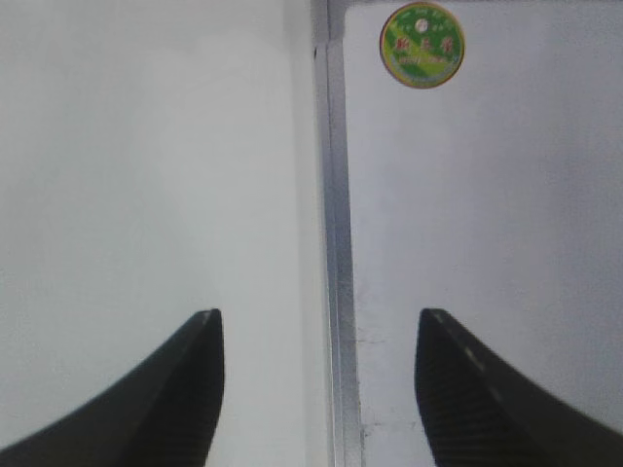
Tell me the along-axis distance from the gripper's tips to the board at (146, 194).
It's 0.178 m.

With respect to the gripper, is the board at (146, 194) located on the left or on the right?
Hmm, left.

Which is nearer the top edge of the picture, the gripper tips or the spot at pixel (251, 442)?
The gripper tips are closer to the top edge than the spot at pixel (251, 442).

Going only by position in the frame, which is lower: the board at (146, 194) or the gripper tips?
In the frame, the gripper tips appear lower than the board at (146, 194).

